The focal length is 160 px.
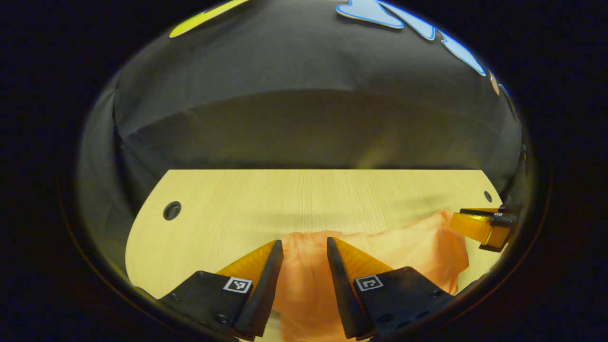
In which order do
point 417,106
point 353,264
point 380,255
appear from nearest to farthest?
point 353,264, point 380,255, point 417,106

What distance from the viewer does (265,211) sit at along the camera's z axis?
0.791 ft

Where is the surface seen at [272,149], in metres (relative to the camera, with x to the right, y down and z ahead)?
(-0.061, -0.055, 0.294)

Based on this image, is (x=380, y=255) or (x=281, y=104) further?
(x=281, y=104)

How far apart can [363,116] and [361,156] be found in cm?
9.9

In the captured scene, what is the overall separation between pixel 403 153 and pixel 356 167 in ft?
0.383

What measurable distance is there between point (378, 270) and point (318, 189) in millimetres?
211

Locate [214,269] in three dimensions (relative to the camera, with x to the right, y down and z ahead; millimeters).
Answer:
(-127, 155, 149)

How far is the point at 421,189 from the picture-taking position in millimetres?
267

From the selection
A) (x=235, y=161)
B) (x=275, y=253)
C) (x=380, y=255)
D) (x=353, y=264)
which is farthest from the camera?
(x=235, y=161)

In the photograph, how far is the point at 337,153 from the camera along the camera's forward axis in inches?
11.58

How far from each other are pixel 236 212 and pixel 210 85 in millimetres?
270

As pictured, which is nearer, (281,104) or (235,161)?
(281,104)

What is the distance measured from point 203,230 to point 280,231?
137 mm

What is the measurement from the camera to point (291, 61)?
6.83 inches

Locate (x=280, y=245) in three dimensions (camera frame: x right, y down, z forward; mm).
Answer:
(-22, 77, 130)

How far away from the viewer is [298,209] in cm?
24.5

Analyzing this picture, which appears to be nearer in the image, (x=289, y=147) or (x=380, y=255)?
(x=380, y=255)

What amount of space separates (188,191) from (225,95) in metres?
0.244

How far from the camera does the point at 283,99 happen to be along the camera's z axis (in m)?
0.220

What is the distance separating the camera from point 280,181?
29.7cm

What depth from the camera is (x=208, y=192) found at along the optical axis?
0.887 feet

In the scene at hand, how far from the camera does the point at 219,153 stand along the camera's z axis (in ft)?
0.995
